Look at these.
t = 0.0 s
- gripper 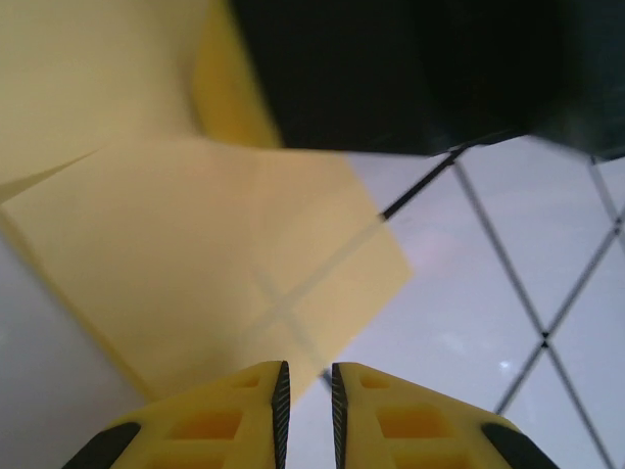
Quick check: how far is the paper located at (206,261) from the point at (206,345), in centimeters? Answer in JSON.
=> {"estimate_cm": 2.3}
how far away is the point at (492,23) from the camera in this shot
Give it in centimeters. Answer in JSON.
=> {"estimate_cm": 6.5}
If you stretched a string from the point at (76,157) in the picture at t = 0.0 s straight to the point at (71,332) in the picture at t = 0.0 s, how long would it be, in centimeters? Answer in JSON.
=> {"estimate_cm": 4.4}
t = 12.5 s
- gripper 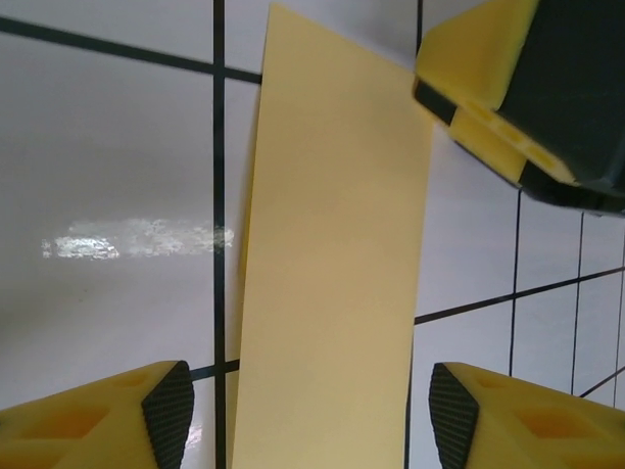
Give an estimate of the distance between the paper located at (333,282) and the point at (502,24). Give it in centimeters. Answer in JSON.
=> {"estimate_cm": 10.5}
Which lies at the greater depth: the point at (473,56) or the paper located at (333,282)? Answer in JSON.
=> {"estimate": "paper located at (333,282)"}
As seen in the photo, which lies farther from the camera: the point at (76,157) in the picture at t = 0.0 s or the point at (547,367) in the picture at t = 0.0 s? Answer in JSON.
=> {"estimate": "point at (547,367) in the picture at t = 0.0 s"}
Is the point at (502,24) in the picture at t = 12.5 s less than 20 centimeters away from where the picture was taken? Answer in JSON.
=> {"estimate": true}
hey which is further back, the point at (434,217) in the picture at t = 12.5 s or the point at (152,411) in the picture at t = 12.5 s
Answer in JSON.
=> {"estimate": "point at (434,217) in the picture at t = 12.5 s"}
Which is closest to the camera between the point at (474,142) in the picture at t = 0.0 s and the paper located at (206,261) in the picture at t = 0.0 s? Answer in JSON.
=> {"estimate": "point at (474,142) in the picture at t = 0.0 s"}
